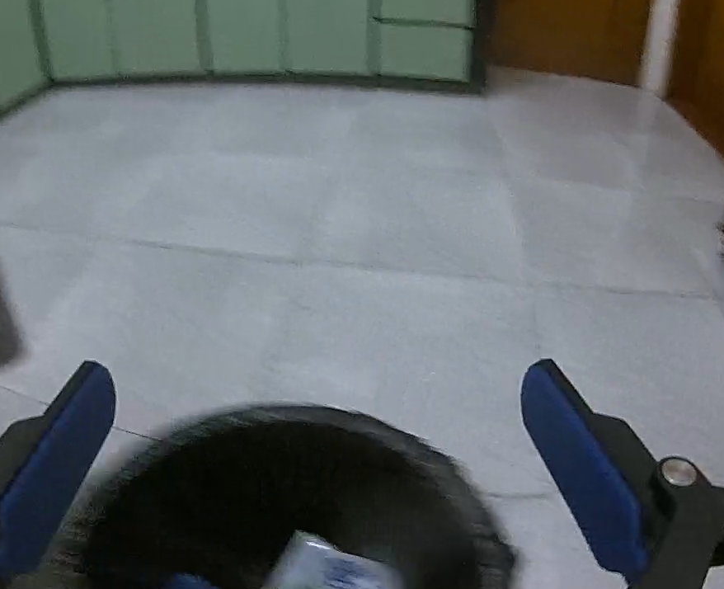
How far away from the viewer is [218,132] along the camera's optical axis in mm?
1570

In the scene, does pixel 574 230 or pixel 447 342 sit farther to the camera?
pixel 574 230

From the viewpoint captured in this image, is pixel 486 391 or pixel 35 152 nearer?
pixel 486 391

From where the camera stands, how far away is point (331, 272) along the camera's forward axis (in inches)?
40.99

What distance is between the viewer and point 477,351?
2.890 ft

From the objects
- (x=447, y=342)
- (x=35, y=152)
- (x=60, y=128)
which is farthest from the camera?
(x=60, y=128)

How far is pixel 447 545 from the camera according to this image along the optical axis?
0.362 metres

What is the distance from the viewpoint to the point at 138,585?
37.6 centimetres

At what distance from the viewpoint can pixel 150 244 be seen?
43.32 inches

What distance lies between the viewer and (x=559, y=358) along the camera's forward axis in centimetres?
86.3

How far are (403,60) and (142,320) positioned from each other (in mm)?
1453

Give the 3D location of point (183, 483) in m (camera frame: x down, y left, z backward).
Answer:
(0.175, 0.156, -0.414)

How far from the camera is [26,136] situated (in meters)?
1.612

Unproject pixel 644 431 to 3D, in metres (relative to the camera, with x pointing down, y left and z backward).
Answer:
(0.241, -0.474, -0.732)

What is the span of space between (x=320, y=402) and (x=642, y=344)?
625 mm

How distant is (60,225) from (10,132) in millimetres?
968

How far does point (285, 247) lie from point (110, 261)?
0.409 meters

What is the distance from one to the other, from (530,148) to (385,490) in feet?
4.496

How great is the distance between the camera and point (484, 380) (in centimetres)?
82.9

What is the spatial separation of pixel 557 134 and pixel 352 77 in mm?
842

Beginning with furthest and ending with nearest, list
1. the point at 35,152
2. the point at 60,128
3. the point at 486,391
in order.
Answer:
1. the point at 60,128
2. the point at 35,152
3. the point at 486,391

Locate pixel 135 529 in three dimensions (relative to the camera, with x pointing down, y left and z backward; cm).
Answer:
(21.6, 19.4, -38.3)

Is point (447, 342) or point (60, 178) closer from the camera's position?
point (447, 342)
